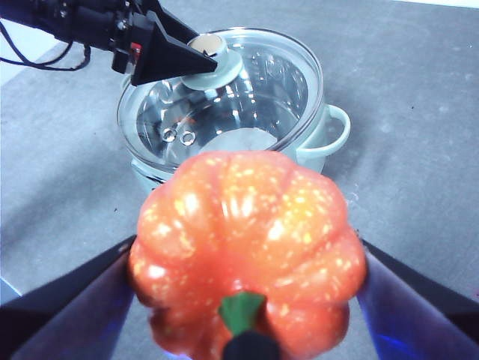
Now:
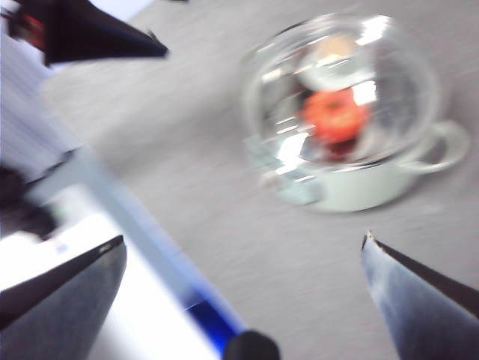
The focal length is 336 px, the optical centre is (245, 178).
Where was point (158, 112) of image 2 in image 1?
[42, 166]
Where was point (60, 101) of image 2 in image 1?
out of view
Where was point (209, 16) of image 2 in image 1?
[96, 65]
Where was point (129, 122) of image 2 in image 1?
[7, 184]
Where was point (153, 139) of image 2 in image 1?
[38, 196]
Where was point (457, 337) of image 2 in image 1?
on the gripper
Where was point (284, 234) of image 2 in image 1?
hidden
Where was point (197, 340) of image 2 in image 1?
out of view
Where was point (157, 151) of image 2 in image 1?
[43, 207]
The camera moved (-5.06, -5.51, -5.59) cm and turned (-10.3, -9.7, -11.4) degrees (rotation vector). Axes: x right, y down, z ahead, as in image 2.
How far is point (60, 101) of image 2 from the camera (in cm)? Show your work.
Match in image 1: out of view, so can't triangulate
Estimated depth ≈ 72.8 cm
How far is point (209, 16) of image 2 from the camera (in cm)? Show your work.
Match in image 1: (96, 65)
Lens distortion: small
Without the rotation = (96, 65) rotated by (10.3, 9.7, 11.4) degrees = (181, -22)
Disparity in y = -22 - 16 = -38 px
Pixels from centre = -22 - 178 = -200 px
Depth = (focal length · move down - pixels from centre · move ahead) / disparity = (336 · (-5.51) - (-200) · (-5.59)) / (-38) = (-1851.36 - 1118) / (-38) = -2969.36 / (-38) = 78.1 cm
